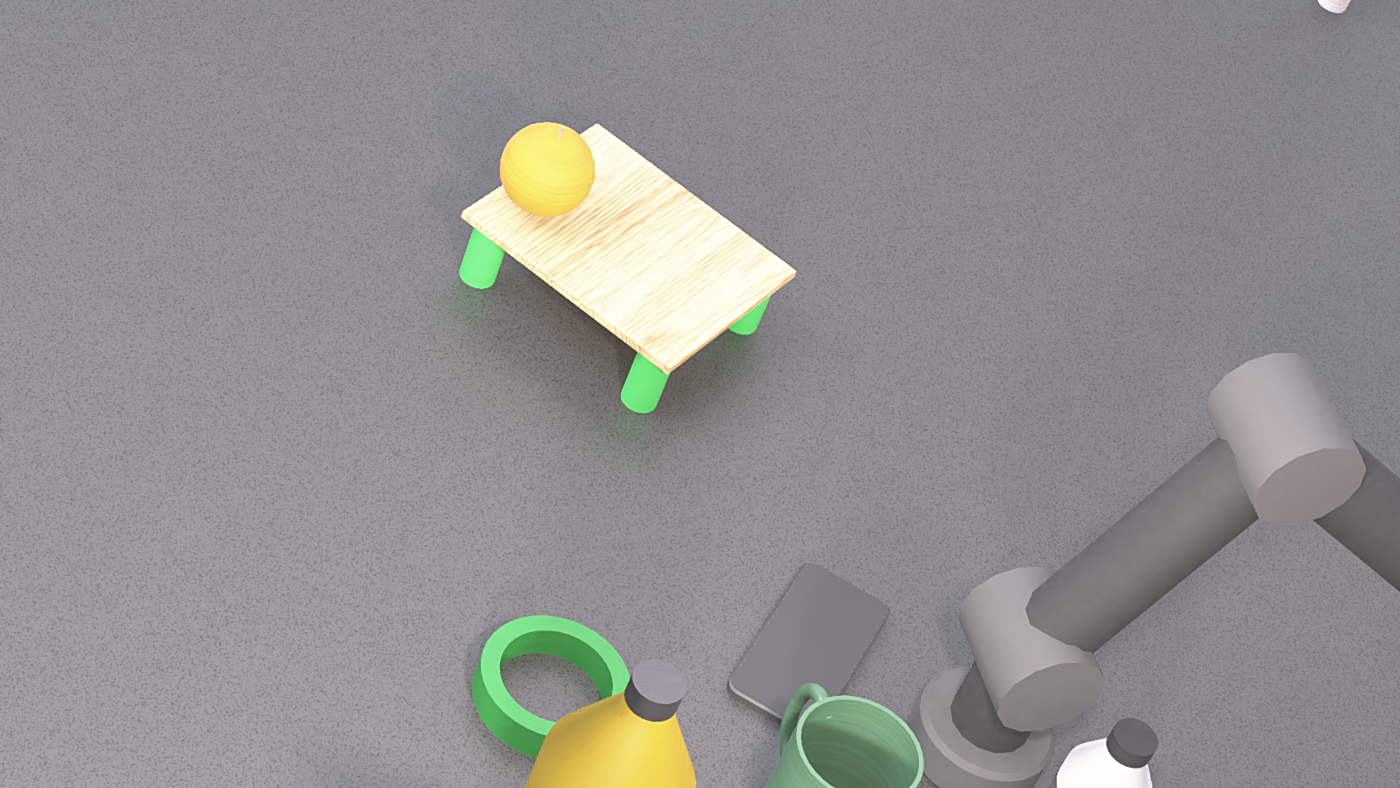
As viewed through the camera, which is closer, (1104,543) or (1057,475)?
(1104,543)

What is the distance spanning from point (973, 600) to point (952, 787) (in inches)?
5.16

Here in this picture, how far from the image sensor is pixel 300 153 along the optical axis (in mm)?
2345

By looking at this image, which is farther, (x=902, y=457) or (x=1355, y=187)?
(x=1355, y=187)

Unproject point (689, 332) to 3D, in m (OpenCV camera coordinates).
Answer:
(-0.007, -0.044, 2.245)

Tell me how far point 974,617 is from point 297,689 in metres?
0.440

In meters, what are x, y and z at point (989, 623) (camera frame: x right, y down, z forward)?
(0.187, 0.149, 2.038)

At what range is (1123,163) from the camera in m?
2.638

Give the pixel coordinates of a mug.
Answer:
[844,745]

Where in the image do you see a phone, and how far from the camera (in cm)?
(808, 642), 214.4 cm

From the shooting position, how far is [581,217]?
229.6 cm

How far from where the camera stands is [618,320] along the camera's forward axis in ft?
7.321

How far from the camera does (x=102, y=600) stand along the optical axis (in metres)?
2.000

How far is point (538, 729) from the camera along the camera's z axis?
78.79 inches

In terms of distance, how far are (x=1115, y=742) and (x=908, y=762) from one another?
130mm

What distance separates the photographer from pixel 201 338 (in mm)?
2184

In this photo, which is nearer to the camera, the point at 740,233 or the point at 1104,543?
the point at 1104,543

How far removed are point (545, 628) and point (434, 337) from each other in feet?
0.939

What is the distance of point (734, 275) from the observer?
2.302 m
